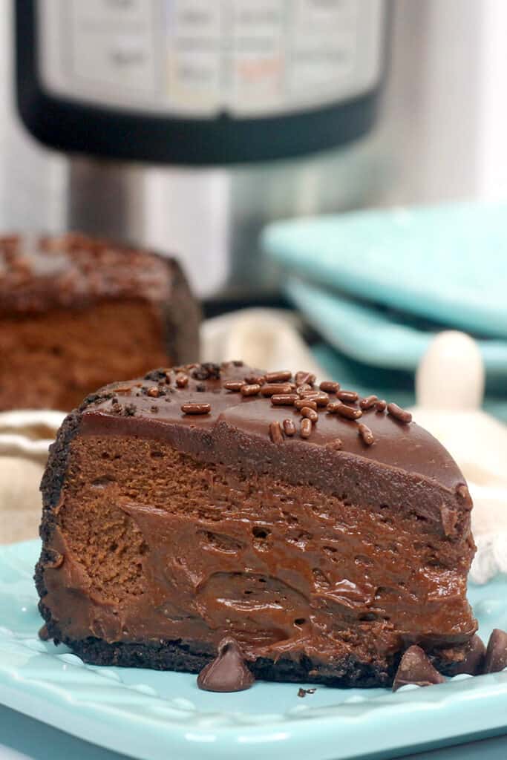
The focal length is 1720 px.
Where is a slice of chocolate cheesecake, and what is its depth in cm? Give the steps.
Location: (254, 529)
Endpoints: (44, 502), (470, 557)
Span in the image = √((470 - 44)² + (557 - 502)²) = 430 px
Physical span ≈ 8.3 cm
Depth = focal length × physical span / span in the image = 1720 × 8.3 / 430 = 33.2 cm
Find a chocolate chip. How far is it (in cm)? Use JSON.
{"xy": [226, 669], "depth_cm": 32.0}
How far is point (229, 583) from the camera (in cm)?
33.6
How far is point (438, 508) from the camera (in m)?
0.323
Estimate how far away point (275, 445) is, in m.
0.328
